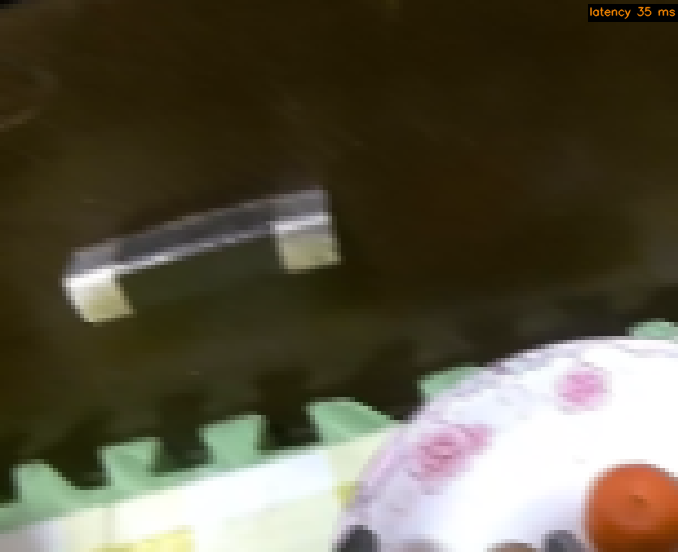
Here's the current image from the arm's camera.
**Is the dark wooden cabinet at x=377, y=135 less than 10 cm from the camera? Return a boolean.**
false

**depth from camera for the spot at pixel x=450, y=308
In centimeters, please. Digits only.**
25.0

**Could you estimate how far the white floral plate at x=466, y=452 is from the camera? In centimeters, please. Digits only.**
20.8

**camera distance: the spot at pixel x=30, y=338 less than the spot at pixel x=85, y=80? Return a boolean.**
false

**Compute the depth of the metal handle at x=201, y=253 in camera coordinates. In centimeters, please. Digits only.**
20.6

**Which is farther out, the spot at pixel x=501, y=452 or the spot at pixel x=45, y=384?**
spot at pixel x=45, y=384

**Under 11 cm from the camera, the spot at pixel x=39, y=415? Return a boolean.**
false

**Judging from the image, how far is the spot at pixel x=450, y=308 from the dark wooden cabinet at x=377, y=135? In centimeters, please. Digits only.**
7.7

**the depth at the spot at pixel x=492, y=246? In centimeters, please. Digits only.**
23.8

